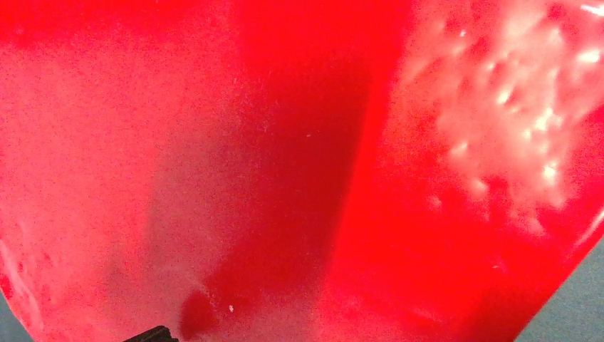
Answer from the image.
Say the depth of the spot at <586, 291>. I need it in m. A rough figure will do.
roughly 0.12 m
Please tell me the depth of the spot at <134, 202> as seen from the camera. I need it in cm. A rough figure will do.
roughly 10 cm
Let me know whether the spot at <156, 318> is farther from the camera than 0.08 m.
yes
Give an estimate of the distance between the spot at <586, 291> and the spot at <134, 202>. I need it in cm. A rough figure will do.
roughly 17 cm
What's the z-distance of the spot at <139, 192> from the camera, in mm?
roughly 103 mm
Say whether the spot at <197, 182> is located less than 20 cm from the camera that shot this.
yes
